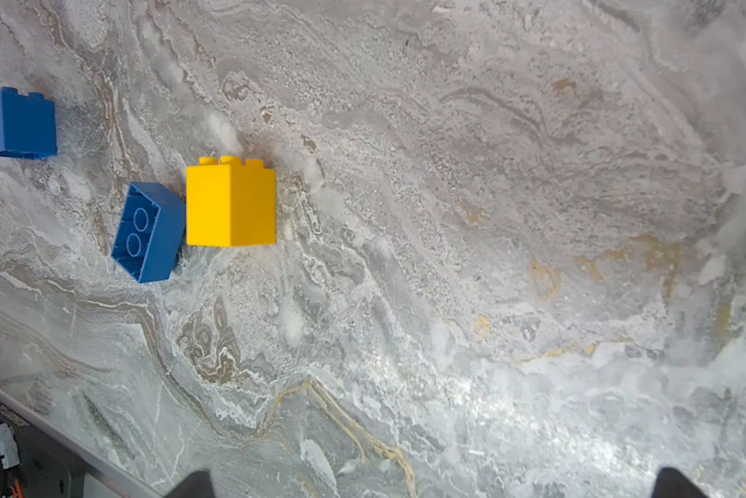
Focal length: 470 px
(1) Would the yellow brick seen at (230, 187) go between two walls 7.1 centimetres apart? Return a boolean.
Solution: true
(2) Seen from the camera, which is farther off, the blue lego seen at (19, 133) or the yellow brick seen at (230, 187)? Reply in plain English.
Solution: The blue lego.
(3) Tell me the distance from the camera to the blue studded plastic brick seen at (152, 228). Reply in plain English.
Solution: Its depth is about 27.7 centimetres.
